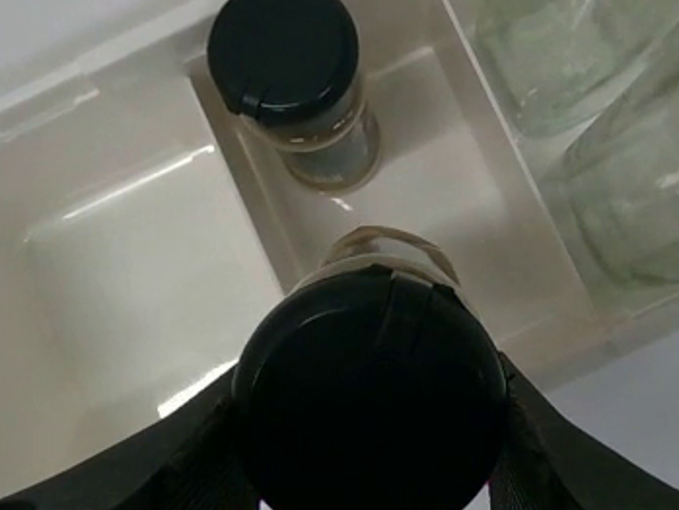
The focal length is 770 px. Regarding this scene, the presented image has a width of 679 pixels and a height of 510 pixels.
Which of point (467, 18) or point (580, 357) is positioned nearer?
point (580, 357)

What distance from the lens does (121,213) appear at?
321mm

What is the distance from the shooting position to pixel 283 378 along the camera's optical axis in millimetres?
111

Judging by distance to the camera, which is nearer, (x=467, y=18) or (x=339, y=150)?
(x=339, y=150)

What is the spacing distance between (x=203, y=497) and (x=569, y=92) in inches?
9.73

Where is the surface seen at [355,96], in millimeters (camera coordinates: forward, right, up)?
(221, 5, 45)

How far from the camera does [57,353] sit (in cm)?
31.6

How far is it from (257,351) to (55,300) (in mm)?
232

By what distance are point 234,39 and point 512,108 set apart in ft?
0.448

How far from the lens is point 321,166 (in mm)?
266

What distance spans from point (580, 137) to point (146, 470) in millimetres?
245

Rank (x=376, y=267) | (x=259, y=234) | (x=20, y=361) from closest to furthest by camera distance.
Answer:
(x=376, y=267) → (x=259, y=234) → (x=20, y=361)

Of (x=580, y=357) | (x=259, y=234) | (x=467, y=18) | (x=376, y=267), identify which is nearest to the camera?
(x=376, y=267)

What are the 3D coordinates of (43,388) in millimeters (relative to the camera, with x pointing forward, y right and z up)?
(302, -113, -51)

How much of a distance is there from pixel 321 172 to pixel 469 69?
0.207 ft

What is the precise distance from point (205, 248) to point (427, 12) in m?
0.127

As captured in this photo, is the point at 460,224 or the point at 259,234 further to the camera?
the point at 460,224

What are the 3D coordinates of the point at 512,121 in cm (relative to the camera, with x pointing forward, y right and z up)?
(30.3, 7.0, 5.3)

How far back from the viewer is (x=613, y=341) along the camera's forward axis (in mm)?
207

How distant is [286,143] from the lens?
0.754ft

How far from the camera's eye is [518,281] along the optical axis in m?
0.297

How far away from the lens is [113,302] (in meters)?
0.319

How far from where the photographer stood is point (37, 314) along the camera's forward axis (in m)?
0.316
